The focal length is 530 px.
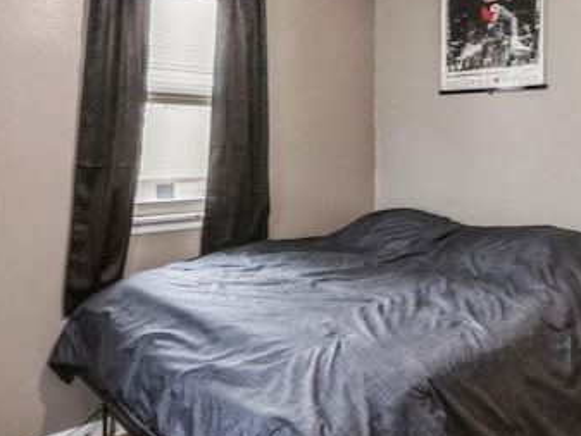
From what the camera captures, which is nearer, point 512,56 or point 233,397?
point 233,397

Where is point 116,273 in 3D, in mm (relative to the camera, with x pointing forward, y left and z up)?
(2282, 766, -239)

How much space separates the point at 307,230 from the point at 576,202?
4.36ft

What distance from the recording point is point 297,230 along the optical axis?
3.07 m

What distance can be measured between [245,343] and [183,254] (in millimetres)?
1164

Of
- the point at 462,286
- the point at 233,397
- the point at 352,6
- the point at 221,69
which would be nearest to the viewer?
the point at 233,397

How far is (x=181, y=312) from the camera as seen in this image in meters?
1.72

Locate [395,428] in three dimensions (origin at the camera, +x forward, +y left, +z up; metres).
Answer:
(1.23, -0.23, -0.46)

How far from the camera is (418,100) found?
124 inches

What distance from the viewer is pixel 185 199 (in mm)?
2592

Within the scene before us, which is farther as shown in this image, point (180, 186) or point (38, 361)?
point (180, 186)

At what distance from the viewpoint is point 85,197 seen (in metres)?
2.16

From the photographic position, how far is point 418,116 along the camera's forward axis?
10.4 feet

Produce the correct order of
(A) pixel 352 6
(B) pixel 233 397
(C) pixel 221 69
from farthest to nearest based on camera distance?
(A) pixel 352 6 → (C) pixel 221 69 → (B) pixel 233 397

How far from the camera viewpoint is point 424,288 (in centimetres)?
205

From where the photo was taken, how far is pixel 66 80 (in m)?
2.10

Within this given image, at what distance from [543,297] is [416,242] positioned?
0.77 meters

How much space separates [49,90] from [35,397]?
4.12ft

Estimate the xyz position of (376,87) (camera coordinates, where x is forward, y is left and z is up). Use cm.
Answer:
(336, -52, 82)

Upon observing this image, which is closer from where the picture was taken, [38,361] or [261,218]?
[38,361]

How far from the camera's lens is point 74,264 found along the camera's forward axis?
2160 millimetres

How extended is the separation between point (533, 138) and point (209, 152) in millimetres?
1575

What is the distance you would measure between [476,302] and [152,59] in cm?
172
